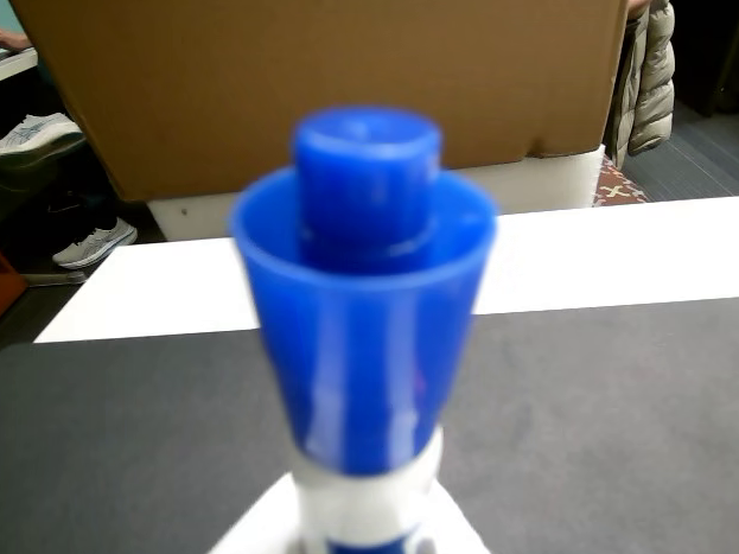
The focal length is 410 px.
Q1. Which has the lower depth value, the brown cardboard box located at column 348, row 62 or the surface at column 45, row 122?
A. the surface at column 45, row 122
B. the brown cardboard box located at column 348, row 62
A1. B

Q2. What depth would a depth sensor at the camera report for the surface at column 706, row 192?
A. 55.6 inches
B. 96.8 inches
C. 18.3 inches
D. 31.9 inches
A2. A

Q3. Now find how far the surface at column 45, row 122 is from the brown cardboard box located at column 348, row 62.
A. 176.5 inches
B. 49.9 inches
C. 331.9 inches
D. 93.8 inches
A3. B

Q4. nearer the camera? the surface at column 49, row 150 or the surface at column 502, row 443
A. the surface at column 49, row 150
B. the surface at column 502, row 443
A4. B

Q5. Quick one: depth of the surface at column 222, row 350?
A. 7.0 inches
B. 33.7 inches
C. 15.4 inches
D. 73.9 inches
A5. A

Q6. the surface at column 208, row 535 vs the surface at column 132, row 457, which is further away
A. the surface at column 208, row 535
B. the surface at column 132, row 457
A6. B

